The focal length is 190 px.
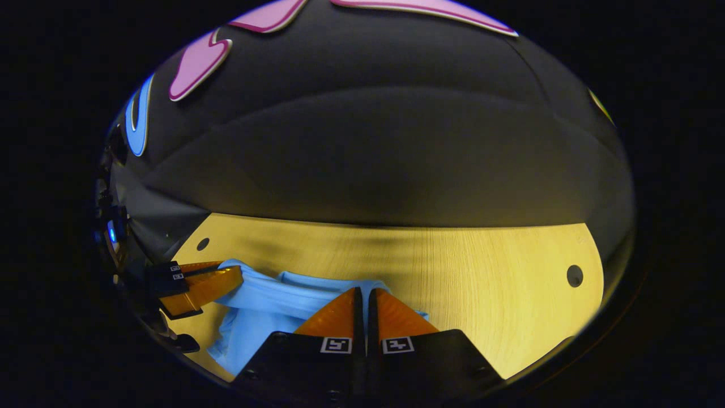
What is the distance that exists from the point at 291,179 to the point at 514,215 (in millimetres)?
341

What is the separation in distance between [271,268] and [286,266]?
31 mm

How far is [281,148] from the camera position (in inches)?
7.09

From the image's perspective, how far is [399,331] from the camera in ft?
0.246

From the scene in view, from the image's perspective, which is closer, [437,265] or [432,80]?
[432,80]

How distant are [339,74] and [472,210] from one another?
0.807 ft

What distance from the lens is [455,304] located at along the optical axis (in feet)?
0.581

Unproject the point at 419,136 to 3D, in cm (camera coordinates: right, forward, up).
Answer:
(5.1, 14.7, 7.4)

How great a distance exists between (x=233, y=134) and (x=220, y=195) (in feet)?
0.763

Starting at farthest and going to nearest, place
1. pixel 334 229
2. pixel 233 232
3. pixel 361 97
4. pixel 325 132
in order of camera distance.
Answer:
pixel 233 232 > pixel 334 229 > pixel 325 132 > pixel 361 97

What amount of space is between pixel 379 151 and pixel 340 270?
19.5 centimetres

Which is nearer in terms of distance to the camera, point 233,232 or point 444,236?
point 444,236

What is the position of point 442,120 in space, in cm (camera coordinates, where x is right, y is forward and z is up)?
(6.7, 12.8, 8.5)

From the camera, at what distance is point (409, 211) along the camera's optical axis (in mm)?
256

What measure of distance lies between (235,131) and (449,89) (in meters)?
0.226

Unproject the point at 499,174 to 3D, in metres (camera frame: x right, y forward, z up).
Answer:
(0.155, 0.161, 0.043)

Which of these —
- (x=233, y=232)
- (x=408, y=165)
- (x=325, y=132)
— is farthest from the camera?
(x=233, y=232)

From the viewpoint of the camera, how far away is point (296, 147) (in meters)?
0.177

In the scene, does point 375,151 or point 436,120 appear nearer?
point 436,120

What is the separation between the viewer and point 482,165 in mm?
158

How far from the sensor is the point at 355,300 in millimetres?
117

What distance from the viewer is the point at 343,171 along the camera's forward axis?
205mm

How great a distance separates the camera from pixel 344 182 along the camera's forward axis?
220mm
